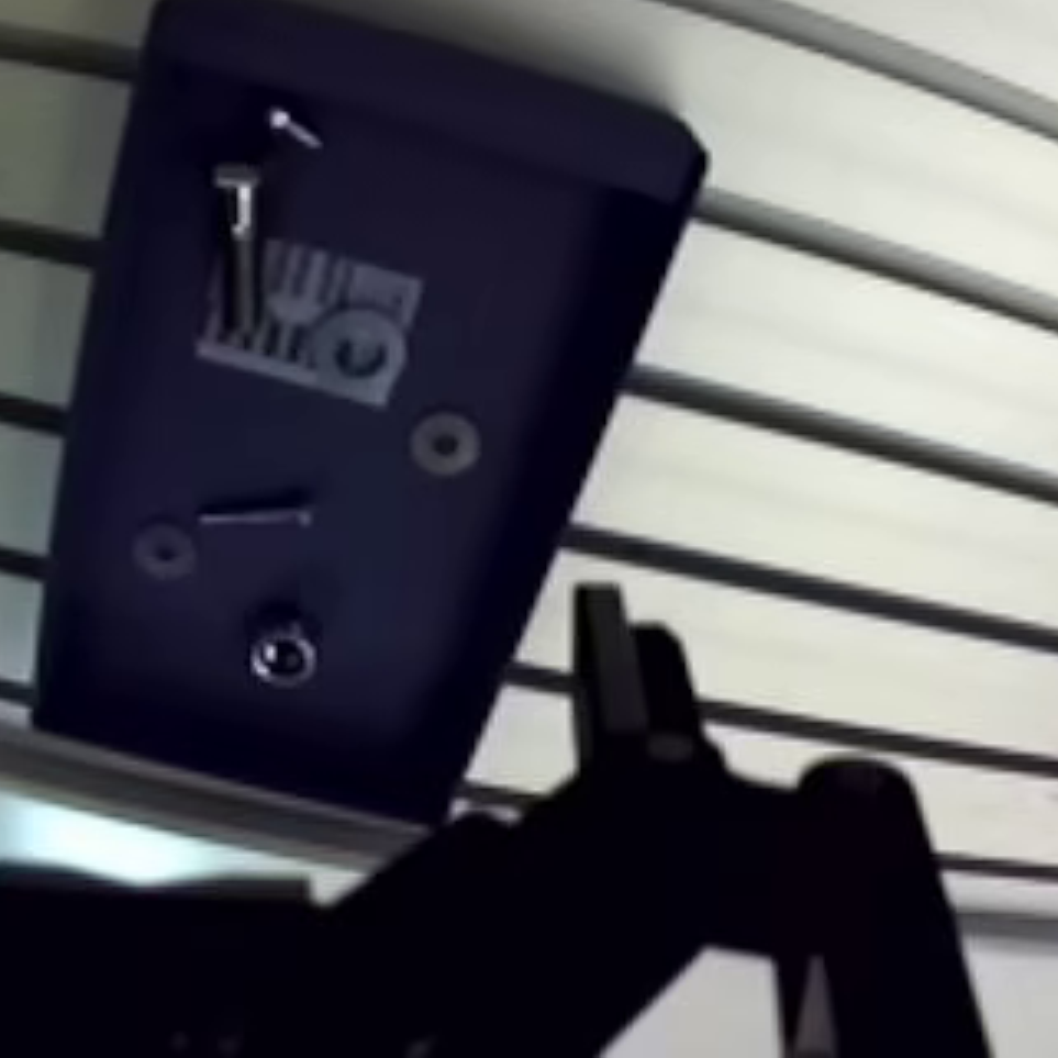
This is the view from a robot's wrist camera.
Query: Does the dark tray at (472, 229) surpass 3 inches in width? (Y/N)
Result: Y.
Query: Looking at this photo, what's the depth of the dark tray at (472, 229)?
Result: 11.8 inches.
